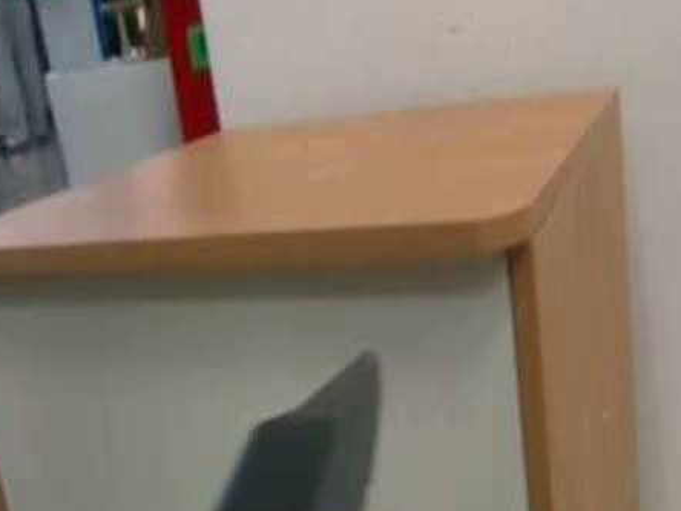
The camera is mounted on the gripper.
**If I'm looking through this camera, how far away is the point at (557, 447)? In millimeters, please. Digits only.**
401

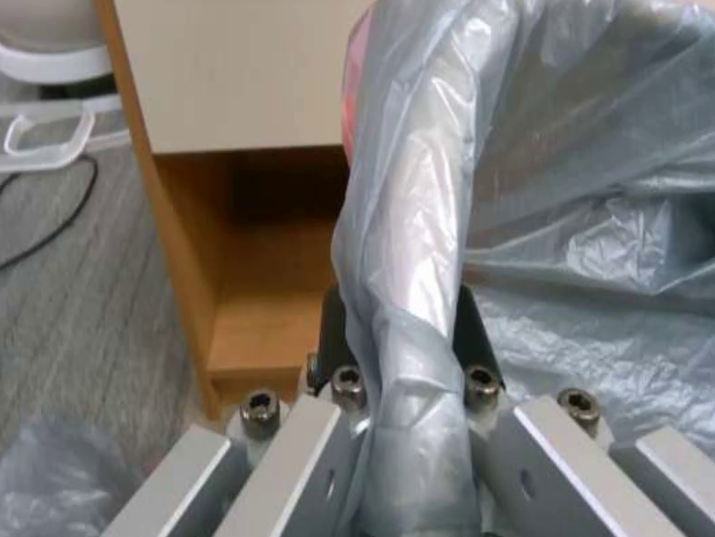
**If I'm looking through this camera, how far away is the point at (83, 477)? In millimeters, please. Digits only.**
364

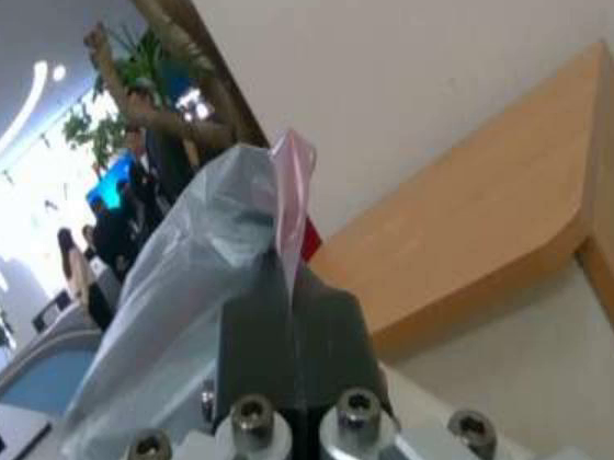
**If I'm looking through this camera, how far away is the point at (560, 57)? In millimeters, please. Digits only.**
658

